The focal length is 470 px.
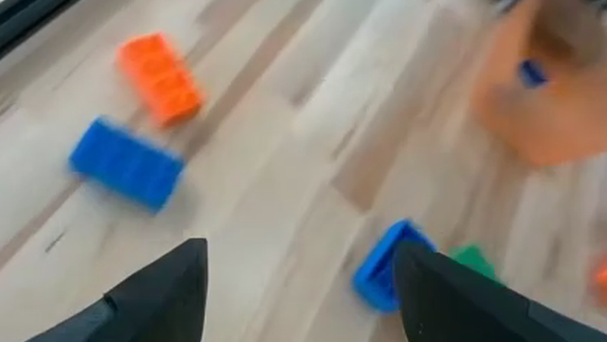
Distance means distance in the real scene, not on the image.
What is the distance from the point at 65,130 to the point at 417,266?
0.896ft

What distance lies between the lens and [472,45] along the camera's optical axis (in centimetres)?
52.8

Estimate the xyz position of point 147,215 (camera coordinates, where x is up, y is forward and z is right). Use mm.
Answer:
(-29, 298, -102)

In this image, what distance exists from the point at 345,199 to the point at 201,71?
0.15 meters

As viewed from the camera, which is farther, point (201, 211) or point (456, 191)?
point (456, 191)

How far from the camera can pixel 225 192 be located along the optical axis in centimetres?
32.9

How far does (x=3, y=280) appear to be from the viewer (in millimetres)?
248

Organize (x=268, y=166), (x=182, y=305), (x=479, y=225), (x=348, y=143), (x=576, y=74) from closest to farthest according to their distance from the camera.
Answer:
(x=182, y=305) < (x=268, y=166) < (x=348, y=143) < (x=479, y=225) < (x=576, y=74)

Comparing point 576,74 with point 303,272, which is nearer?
point 303,272

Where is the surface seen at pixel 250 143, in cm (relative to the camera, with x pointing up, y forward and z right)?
(2.1, 35.4, -4.1)

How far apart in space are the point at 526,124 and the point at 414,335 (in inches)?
16.38

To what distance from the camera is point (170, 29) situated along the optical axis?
36.2 cm

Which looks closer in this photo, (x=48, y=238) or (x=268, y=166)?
(x=48, y=238)

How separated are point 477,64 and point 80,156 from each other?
417 millimetres

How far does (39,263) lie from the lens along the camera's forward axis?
260 millimetres

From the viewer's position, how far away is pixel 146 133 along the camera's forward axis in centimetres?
32.0

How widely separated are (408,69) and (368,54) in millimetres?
45

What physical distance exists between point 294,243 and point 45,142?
181mm

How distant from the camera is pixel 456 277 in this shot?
86 millimetres

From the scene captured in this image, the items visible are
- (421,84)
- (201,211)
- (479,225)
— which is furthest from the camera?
(421,84)

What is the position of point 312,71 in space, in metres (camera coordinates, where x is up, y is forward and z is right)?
(0.086, 0.409, 0.007)

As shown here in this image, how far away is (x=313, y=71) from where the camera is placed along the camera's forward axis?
16.12 inches

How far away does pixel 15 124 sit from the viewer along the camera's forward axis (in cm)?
28.3
